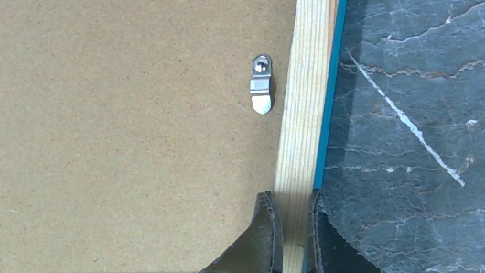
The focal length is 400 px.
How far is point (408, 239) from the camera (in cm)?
15.6
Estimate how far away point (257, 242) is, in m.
0.095
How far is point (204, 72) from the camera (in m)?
0.162
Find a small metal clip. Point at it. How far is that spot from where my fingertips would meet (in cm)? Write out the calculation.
Where the fingertips would meet: at (296, 202), depth ≈ 15.0 cm
Small metal clip: at (261, 64), depth ≈ 15.7 cm
Forward = object depth - fingertip depth = 15.7 - 15.0 = 0.7 cm
Right of the fingertips ≈ -1.4 cm
Down from the fingertips ≈ -5.4 cm
Distance = √(forward² + right² + down²) = √(0.7² + (-1.4)² + (-5.4)²) = 5.6 cm
